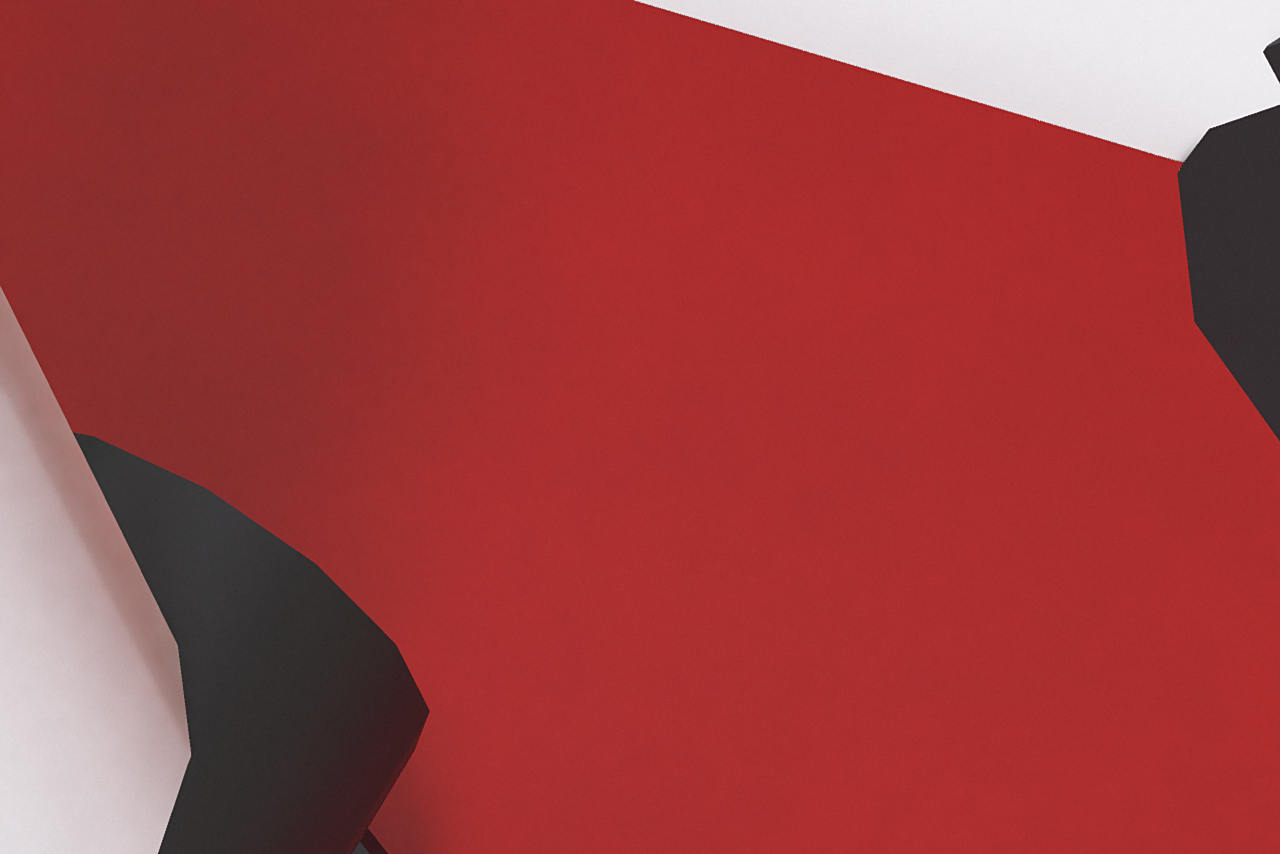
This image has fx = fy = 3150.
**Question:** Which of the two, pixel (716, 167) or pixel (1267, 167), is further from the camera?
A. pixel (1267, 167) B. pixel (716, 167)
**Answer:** B. pixel (716, 167)

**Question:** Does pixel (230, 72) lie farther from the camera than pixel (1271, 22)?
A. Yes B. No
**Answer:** A. Yes

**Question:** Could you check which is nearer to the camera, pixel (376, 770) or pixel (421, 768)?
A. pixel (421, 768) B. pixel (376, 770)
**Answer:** B. pixel (376, 770)

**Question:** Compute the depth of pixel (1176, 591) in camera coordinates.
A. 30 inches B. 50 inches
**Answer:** A. 30 inches

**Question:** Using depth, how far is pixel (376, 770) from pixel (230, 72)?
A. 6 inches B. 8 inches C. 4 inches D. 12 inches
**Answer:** D. 12 inches

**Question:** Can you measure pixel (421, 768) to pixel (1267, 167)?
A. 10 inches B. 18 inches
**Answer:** B. 18 inches

